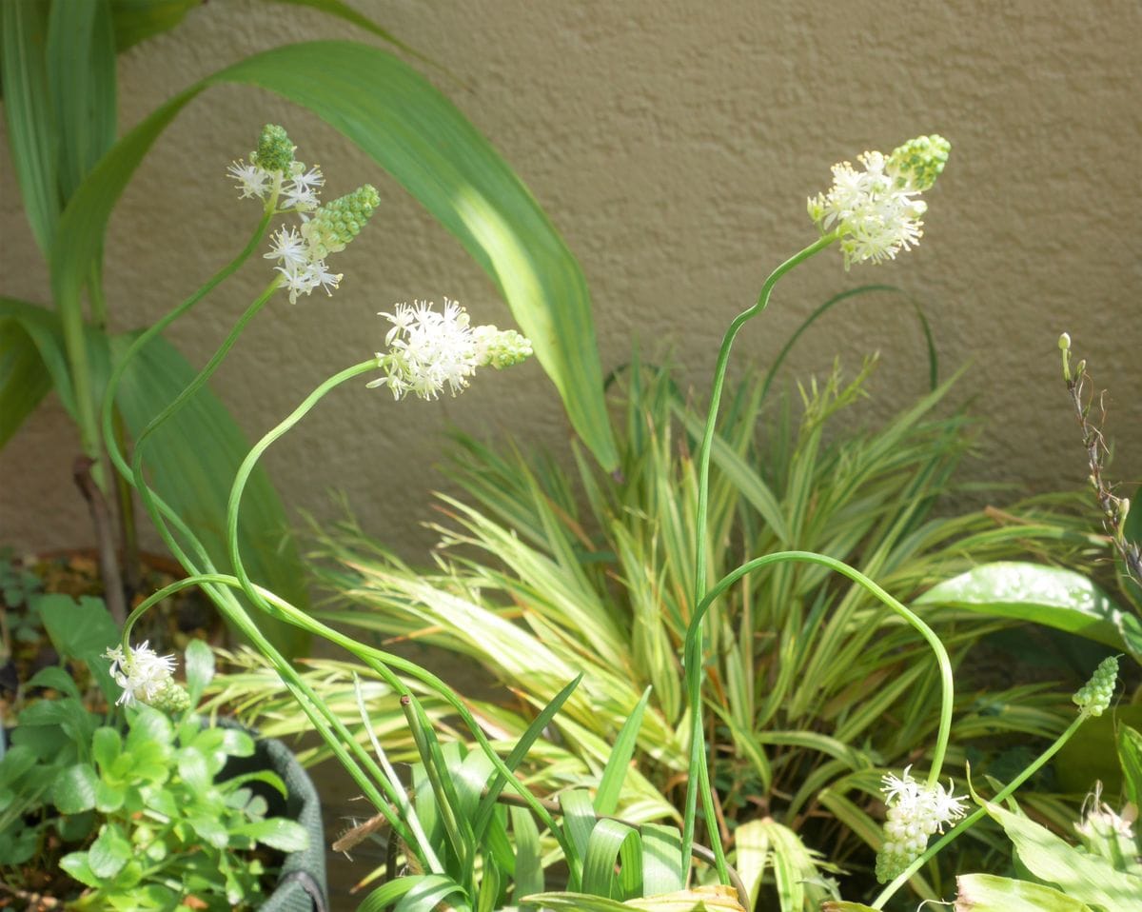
Let me know the depth of the curved green stem at (700, 580). Close to 47.1 cm.
For point (1088, 607) and point (282, 185), which is farther from the camera? point (1088, 607)
how far the white flower cluster at (441, 348) from the curved green stem at (700, 580) Looks like 10.0 cm.
How far into the scene is the white flower cluster at (441, 348), counting from the camera? About 45.4 cm.
Say whether point (167, 770) sits closer to the lens than point (411, 331) does. (Y/N) N.
What is the distance between point (282, 185) and point (1088, 607), measured point to point? Somewhere around 39.5 cm.
